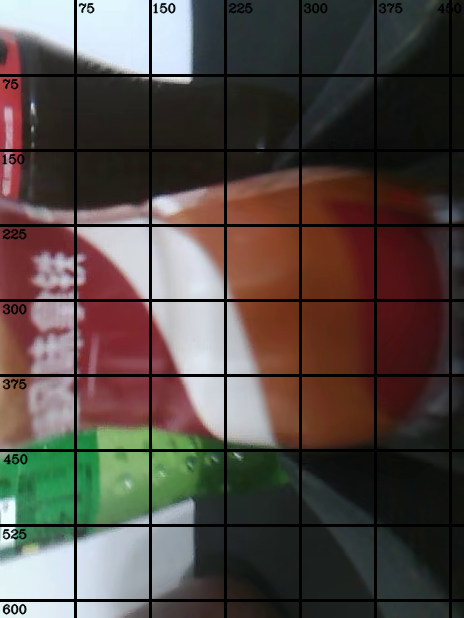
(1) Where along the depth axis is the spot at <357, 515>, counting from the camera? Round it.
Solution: 3 in
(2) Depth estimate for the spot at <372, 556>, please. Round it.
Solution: 3 in
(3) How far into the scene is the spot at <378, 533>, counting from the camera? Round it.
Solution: 3 in
